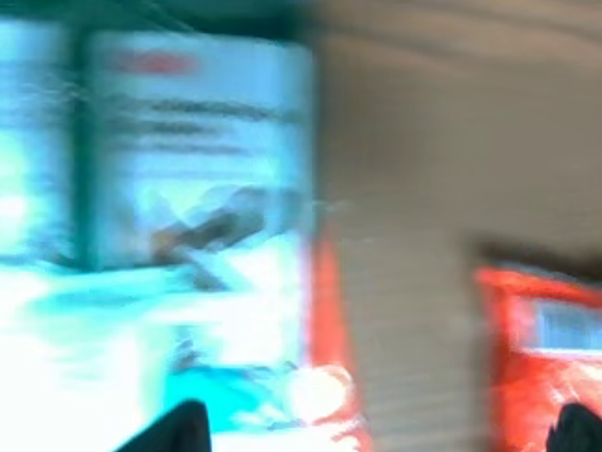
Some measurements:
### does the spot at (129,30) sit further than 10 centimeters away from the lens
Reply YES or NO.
YES.

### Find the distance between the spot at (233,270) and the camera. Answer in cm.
20.4 centimeters.

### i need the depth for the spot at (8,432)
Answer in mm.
195 millimeters.

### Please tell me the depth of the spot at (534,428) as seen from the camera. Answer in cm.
23.2 centimeters.

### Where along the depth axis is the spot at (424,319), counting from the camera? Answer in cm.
23.8 centimeters.

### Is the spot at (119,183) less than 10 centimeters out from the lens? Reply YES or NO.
NO.

